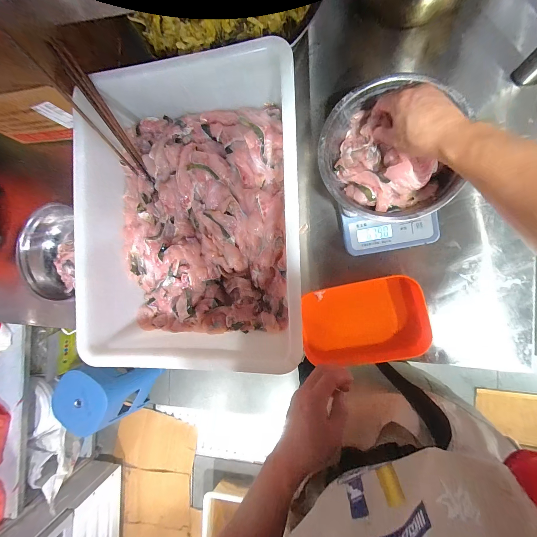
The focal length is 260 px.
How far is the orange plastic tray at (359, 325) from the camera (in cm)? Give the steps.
Edges: (302, 331), (428, 313)
Actual size ≈ 23.7 cm
Size in pixels = √((428 - 302)² + (331 - 313)²) = 127 px
Depth = focal length × actual size / size in pixels = 260 × 23.7 / 127 = 48.5 cm
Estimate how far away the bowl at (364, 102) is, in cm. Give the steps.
Edges: (328, 116), (473, 116)
Actual size ≈ 23.4 cm
Size in pixels = 473 - 328 = 145 px
Depth = focal length × actual size / size in pixels = 260 × 23.4 / 145 = 42.0 cm
